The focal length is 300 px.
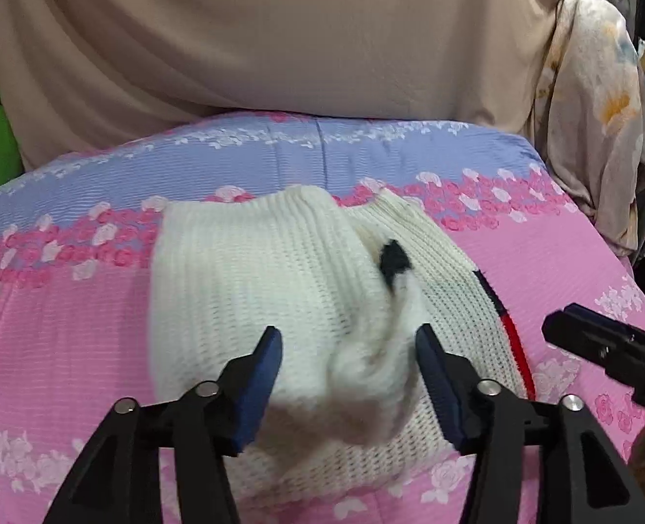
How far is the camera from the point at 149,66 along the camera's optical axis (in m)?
0.376

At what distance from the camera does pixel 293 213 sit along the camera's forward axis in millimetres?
238

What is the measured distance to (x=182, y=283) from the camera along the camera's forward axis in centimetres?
18.6

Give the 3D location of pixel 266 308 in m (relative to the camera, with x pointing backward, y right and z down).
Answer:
(-0.171, -0.032, 0.027)

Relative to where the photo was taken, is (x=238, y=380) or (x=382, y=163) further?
(x=382, y=163)

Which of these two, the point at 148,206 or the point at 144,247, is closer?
the point at 144,247

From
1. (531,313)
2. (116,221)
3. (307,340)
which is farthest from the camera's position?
(116,221)

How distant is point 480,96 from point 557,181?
0.829ft

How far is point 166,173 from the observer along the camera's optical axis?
371 millimetres

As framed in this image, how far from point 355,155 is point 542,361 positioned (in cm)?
37.9

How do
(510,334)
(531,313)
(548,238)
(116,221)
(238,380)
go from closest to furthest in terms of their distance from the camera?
(238,380), (510,334), (531,313), (116,221), (548,238)

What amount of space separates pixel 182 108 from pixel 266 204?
0.422 metres

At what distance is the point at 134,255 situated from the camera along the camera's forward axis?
0.278 meters

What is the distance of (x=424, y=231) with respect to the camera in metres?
0.275

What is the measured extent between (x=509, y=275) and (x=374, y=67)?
422 mm

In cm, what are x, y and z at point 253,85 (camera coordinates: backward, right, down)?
(-45.2, -12.7, -30.8)

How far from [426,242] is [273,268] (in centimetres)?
14.7

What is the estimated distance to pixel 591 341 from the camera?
9.8 centimetres

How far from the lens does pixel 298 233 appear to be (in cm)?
21.9

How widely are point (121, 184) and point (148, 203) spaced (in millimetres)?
74

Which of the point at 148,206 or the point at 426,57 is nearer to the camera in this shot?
the point at 148,206

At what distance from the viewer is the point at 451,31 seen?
0.411 m

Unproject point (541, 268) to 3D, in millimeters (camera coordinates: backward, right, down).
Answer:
(-314, 282, 11)
